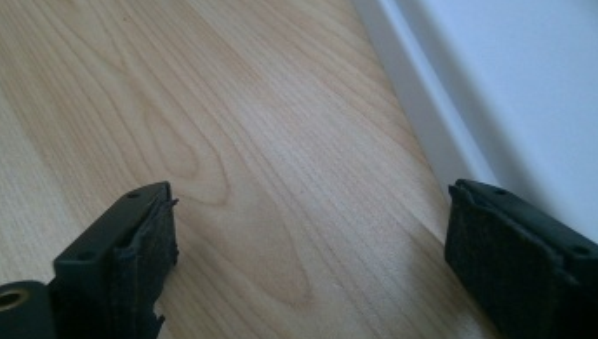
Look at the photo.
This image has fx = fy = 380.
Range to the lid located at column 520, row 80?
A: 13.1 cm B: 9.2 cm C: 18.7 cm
A
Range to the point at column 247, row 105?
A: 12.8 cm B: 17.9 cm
A
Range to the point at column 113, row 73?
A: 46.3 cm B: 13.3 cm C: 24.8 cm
B
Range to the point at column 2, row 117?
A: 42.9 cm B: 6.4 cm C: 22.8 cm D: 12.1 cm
D
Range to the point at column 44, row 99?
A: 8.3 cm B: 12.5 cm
B
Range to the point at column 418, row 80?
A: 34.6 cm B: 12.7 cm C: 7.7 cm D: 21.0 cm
B
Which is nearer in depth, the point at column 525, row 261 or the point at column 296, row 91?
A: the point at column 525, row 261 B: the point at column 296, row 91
A
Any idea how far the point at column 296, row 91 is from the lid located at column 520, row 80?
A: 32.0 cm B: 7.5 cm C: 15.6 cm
B
